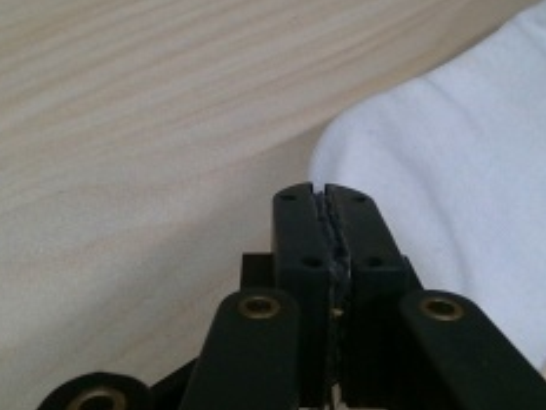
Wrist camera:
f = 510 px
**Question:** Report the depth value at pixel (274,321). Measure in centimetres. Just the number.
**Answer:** 7.0

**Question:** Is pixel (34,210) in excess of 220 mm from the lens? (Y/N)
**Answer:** N.

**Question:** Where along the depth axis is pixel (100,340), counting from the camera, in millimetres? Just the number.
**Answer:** 127

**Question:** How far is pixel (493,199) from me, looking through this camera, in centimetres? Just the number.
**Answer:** 15.4

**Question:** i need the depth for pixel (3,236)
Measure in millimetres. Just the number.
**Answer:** 132

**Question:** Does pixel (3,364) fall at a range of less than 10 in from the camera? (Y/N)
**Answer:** Y.

